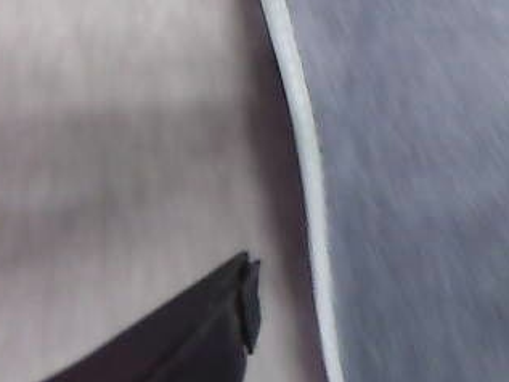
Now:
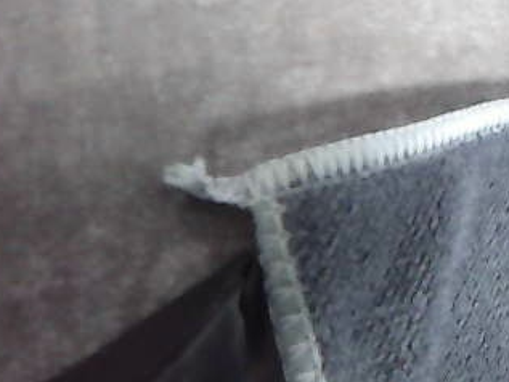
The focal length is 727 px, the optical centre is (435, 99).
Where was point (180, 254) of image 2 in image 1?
out of view
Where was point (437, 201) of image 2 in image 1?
out of view
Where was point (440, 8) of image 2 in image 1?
out of view
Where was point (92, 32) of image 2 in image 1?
out of view
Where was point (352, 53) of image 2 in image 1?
out of view
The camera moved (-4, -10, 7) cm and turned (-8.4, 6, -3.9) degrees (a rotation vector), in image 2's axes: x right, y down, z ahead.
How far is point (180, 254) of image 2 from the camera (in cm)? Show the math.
Same point in image 1: out of view, so can't triangulate
Depth by eye ≈ 11.9 cm
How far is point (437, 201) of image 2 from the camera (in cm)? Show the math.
Same point in image 1: out of view, so can't triangulate
Depth by eye ≈ 15.3 cm
